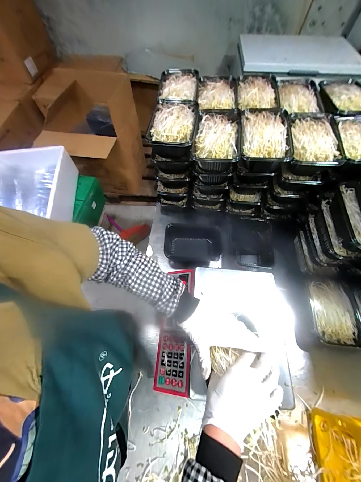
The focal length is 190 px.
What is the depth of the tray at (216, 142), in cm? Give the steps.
Opposite edges: (216, 111), (216, 173)
Actual size ≈ 16.6 cm
Apparent size = 173 - 111 = 62 px
Depth = focal length · actual size / apparent size = 190 · 16.6 / 62 = 50.9 cm
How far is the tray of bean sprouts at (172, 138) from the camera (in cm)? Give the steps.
Opposite edges: (172, 102), (172, 160)
Actual size ≈ 16.0 cm
Apparent size = 160 - 102 = 58 px
Depth = focal length · actual size / apparent size = 190 · 16.0 / 58 = 52.4 cm
